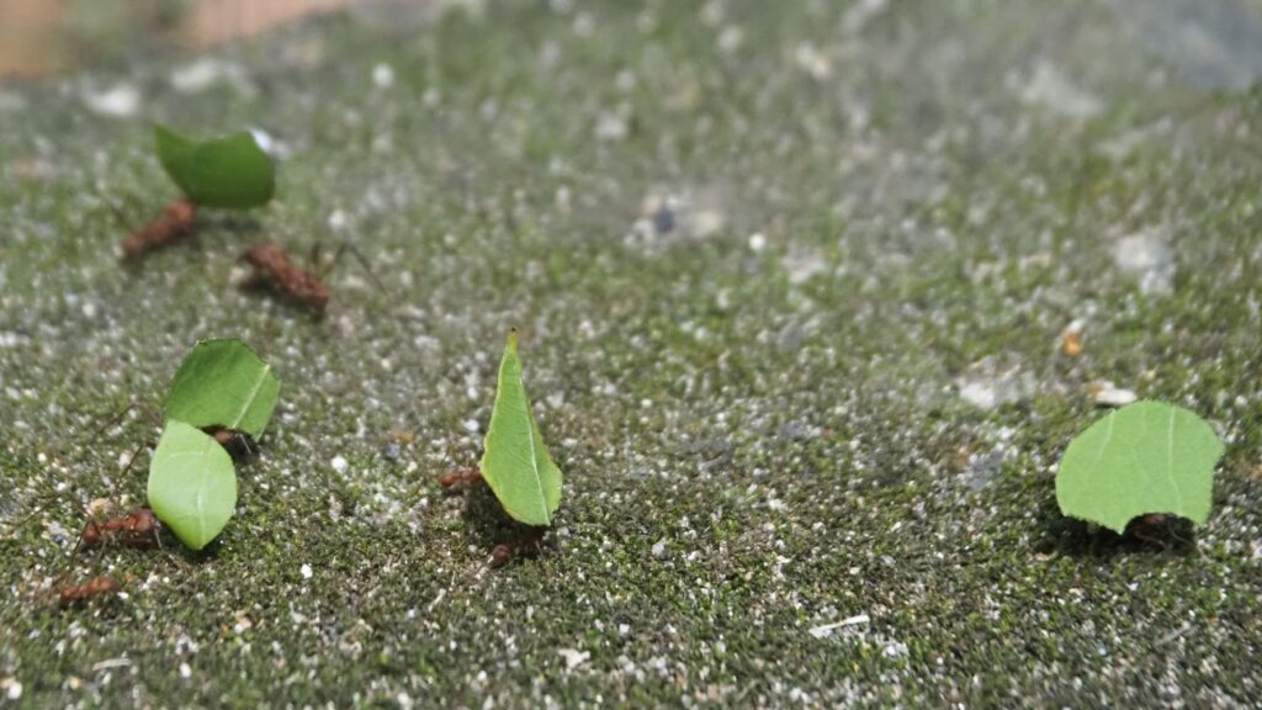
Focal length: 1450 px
depth at the oval green leaf piece seen at 519,450: 5.2 inches.
the ant carrying leaf seen at 480,488 depth value: 5.6 inches.
nearer the camera, the red-brown ant seen at 297,275 or pixel 275,97: The red-brown ant seen at 297,275.
